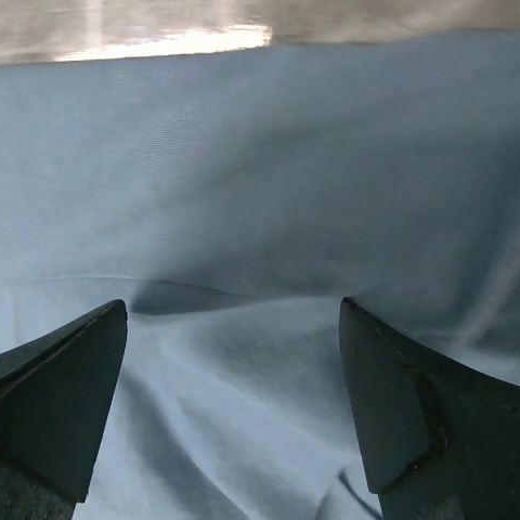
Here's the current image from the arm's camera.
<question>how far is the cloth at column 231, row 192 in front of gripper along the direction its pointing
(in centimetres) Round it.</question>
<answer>3</answer>
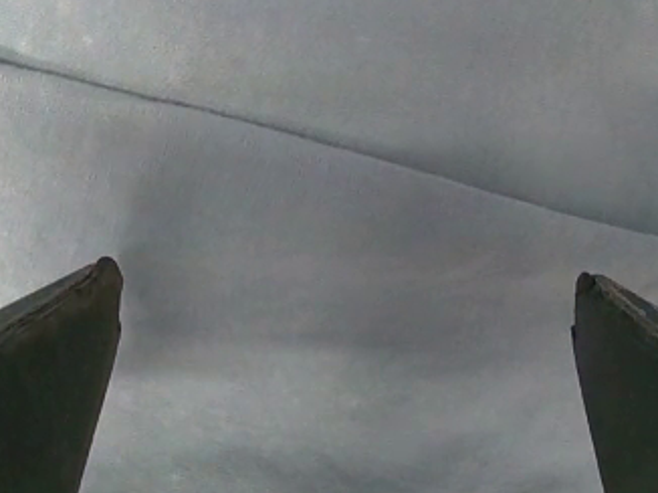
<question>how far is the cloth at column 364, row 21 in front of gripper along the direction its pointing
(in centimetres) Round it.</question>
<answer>4</answer>
